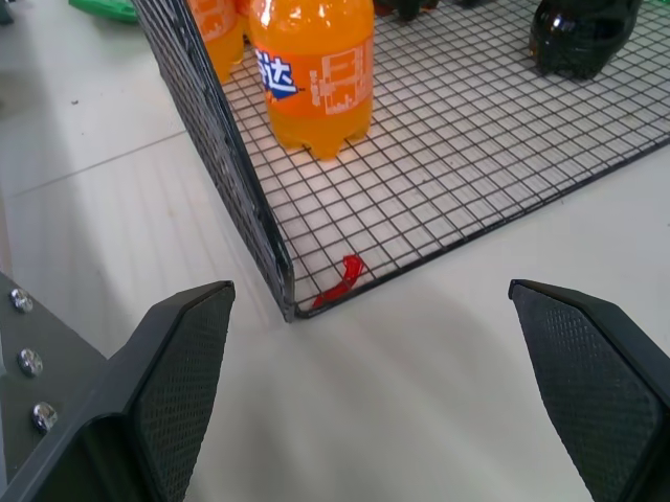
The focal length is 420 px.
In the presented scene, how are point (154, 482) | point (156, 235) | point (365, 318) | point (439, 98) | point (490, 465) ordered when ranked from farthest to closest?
point (439, 98)
point (156, 235)
point (365, 318)
point (490, 465)
point (154, 482)

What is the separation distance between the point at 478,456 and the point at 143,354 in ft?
0.41

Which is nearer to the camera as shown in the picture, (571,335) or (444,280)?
(571,335)

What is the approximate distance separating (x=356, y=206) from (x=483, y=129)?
0.330 feet

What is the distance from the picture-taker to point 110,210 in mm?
232

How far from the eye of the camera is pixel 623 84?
0.27m

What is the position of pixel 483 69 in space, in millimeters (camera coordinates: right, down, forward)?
(108, -133, 296)

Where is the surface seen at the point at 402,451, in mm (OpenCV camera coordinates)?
(24, 71, 147)

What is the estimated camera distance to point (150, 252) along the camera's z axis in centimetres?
21.2

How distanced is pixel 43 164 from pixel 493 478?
11.68 inches

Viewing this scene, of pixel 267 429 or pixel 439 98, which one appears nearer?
pixel 267 429

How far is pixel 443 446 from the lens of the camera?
0.480 ft

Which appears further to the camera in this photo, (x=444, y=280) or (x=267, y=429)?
(x=444, y=280)

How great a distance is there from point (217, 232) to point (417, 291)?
4.22 inches

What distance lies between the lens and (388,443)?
5.85 inches

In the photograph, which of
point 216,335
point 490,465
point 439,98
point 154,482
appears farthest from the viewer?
point 439,98

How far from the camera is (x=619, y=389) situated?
6.5cm

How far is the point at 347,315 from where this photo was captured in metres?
0.18

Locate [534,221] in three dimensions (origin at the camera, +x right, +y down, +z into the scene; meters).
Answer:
(0.101, -0.016, 0.208)

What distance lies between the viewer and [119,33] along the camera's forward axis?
1.160ft

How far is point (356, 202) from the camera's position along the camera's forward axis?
0.23m

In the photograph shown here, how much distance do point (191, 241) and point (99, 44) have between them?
250mm

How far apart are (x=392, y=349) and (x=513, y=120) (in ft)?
0.57
